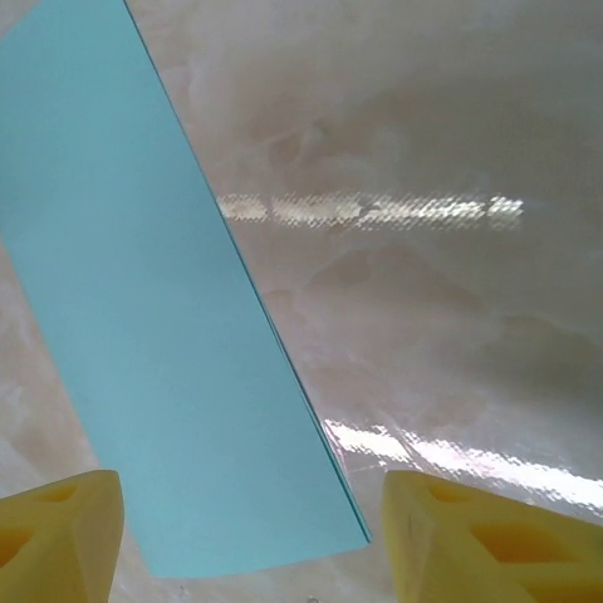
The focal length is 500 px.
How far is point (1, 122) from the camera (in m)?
0.183
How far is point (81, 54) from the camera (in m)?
0.157
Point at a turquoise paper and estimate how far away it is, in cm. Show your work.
Pixel: (179, 376)
Endpoints: (17, 25), (266, 567)
Size in pixels = sqrt((266 - 17)**2 + (567 - 25)**2) = 596 px
Physical size ~ 20.2 cm
Depth = focal length * physical size / size in pixels = 500 * 20.2 / 596 = 16.9 cm
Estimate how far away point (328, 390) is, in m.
0.136
